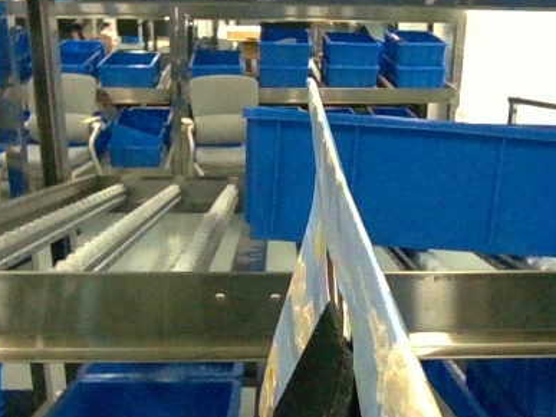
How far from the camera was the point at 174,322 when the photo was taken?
2.019 ft

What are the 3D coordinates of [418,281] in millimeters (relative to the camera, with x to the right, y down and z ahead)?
(149, 77, 608)

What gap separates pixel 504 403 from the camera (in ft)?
3.44

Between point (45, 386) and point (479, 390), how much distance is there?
1.04 metres

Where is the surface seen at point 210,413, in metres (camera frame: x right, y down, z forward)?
(-0.134, 0.410, 1.176)

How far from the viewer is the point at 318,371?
78 mm

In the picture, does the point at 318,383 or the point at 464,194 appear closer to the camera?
the point at 318,383

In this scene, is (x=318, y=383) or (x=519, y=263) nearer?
(x=318, y=383)

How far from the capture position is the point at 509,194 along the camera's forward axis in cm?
73.0

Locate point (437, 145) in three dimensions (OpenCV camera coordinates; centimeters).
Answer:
(20.0, -7.8, 71.7)

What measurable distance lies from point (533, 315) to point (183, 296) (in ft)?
1.24

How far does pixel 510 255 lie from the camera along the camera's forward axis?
0.77 meters

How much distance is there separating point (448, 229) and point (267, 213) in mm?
235

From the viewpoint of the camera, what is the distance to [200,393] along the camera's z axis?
1.17m

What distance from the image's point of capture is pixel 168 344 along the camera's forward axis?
62.3 centimetres

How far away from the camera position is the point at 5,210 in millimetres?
998

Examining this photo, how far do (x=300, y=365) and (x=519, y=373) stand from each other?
3.475ft

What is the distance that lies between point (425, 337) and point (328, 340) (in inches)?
22.65

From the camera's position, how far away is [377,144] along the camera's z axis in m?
0.72

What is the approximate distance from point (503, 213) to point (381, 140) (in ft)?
0.61
